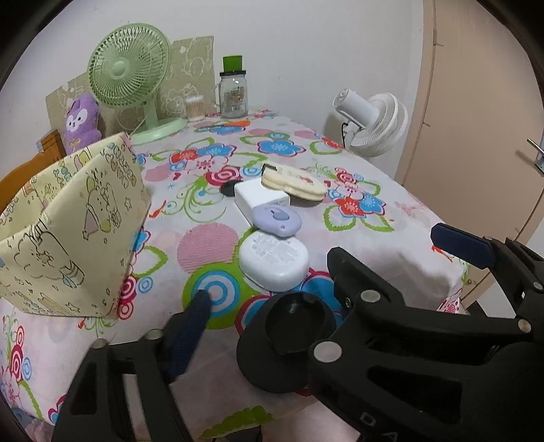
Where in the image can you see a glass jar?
[233, 95]

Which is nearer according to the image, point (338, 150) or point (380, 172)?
point (380, 172)

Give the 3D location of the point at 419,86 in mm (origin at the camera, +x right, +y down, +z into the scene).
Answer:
(799, -831, 700)

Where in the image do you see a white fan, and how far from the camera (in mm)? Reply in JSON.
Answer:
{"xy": [374, 122], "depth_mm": 606}

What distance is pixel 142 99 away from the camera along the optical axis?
329 millimetres

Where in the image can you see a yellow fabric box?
[71, 231]

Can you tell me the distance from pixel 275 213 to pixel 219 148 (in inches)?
9.66

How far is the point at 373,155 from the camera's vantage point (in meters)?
0.66

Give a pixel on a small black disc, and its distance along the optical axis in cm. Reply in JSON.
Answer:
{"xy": [228, 189], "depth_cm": 23.4}

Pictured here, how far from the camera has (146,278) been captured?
152 millimetres

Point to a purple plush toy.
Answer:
(81, 119)

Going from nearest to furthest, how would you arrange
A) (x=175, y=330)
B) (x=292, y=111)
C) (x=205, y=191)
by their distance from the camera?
(x=175, y=330) → (x=205, y=191) → (x=292, y=111)

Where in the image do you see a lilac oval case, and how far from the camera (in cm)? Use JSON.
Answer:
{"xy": [276, 217], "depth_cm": 15.5}

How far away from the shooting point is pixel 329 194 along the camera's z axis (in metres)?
0.24

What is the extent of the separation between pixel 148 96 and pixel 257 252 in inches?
18.42

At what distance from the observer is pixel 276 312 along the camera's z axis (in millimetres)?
119

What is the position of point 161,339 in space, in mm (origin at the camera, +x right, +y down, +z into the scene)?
(-43, 39, 64)

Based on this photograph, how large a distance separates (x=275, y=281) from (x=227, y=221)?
90 mm

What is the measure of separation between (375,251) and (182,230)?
185mm

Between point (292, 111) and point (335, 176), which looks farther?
point (292, 111)

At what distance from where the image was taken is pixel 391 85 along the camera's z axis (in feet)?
2.32

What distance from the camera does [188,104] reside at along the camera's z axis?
0.47 meters

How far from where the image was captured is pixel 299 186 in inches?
7.76
